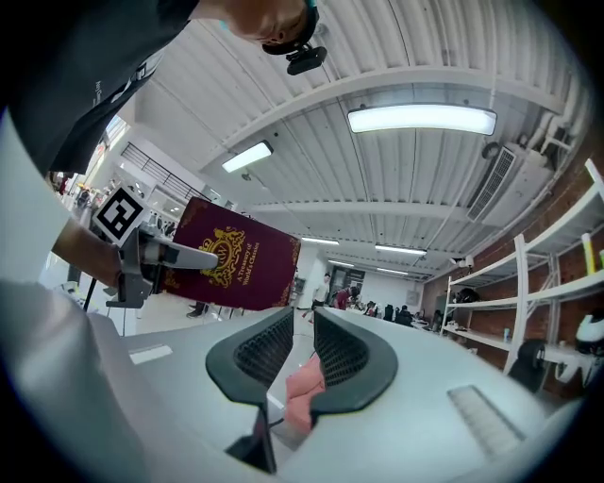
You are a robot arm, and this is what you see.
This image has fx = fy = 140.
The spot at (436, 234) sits 2.28m from the camera.
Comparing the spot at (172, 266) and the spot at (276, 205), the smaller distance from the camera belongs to the spot at (172, 266).
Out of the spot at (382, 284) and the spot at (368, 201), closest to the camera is the spot at (368, 201).
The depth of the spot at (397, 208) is 2.17m.
